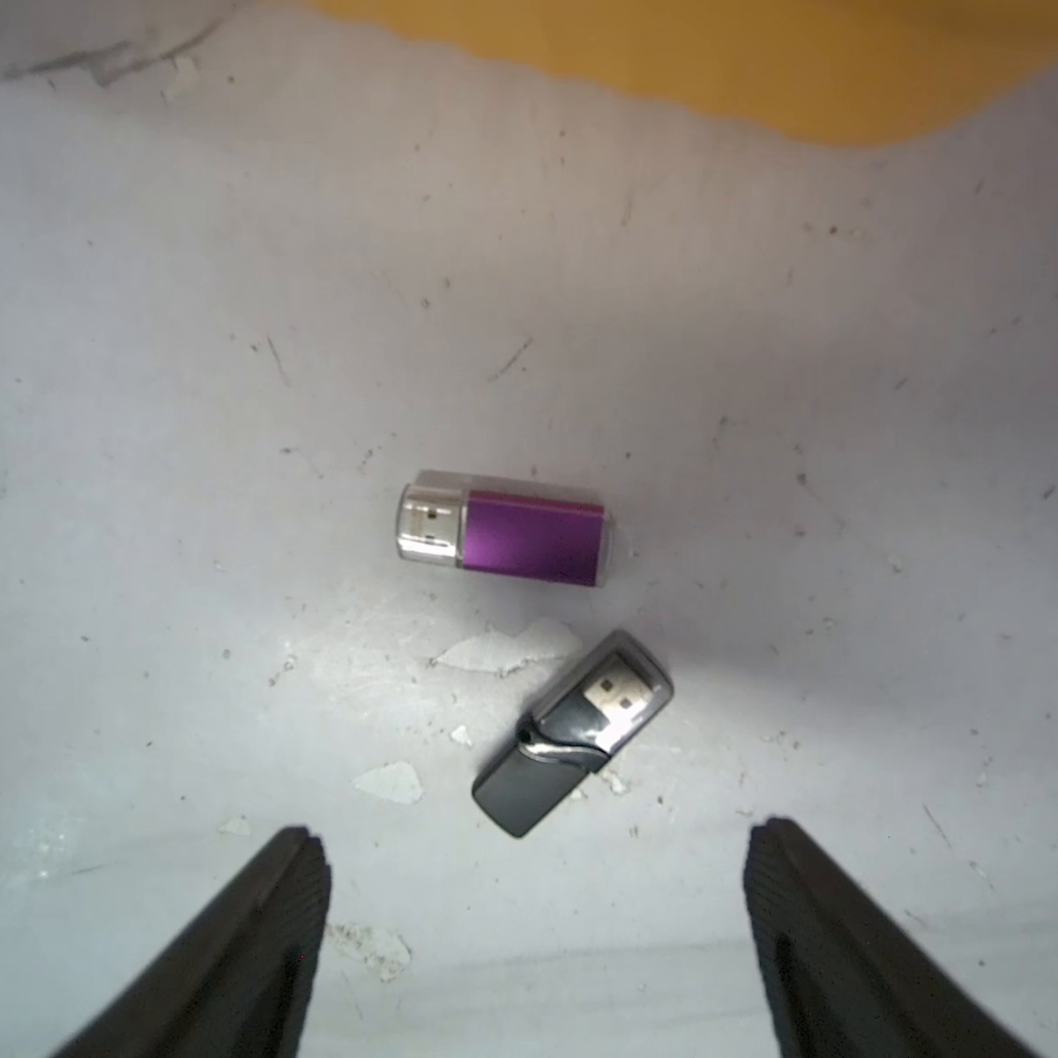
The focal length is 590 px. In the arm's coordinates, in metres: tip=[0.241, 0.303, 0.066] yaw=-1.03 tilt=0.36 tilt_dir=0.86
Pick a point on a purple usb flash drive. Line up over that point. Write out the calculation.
Purple usb flash drive: at (507, 540)
Where the gripper would land: (558, 721)
Gap right in the image ≈ -0.012 m
Gap up in the image ≈ 0.041 m
Image right, in the arm's axes = (cos(yaw), sin(yaw)) = (cos(-1.03), sin(-1.03)) = (0.515, -0.857)
Image up, in the arm's axes = (-sin(yaw), cos(yaw)) = (0.857, 0.515)
Move = gap right × image right + gap up × image up = -0.012 × (0.515, -0.857) + 0.041 × (0.857, 0.515) = (0.029, 0.031) m
Target = tip + move = (0.241, 0.303) + (0.029, 0.031) = (0.270, 0.334) m
Distance to move = √(0.029² + 0.031²) = 0.042 m
Lined up before moving (within 0.02 m)? 0.042 ≥ 0.02, so no
